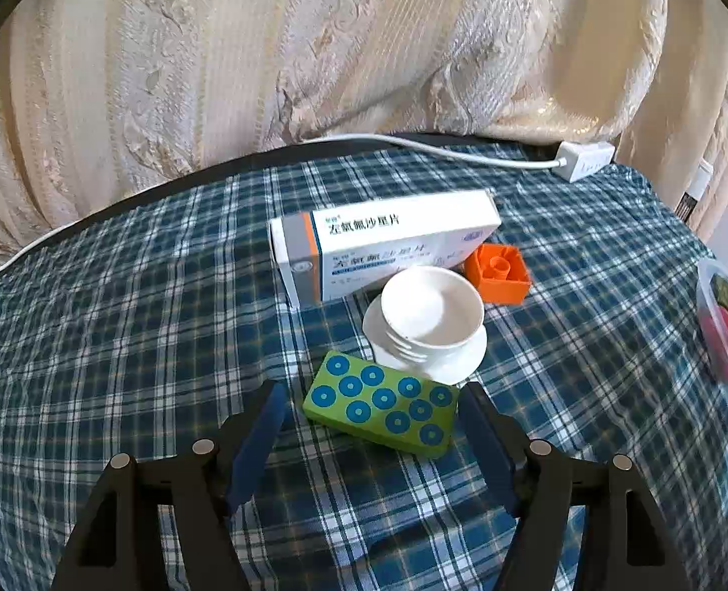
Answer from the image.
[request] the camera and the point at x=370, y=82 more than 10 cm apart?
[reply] Yes.
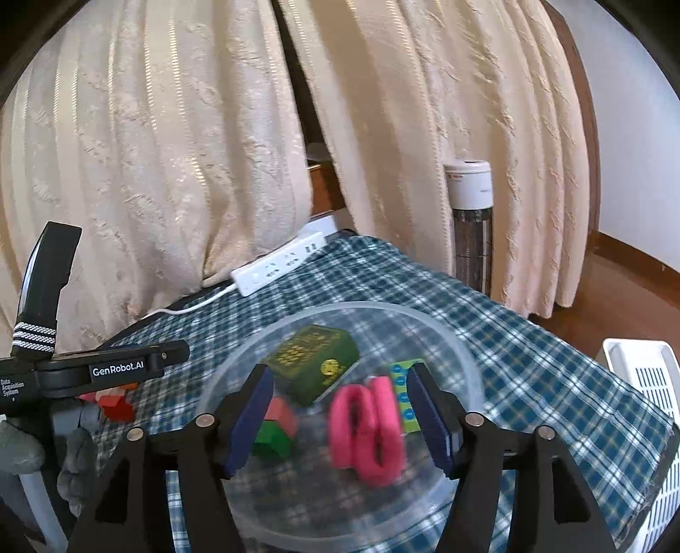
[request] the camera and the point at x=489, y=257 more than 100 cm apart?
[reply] No.
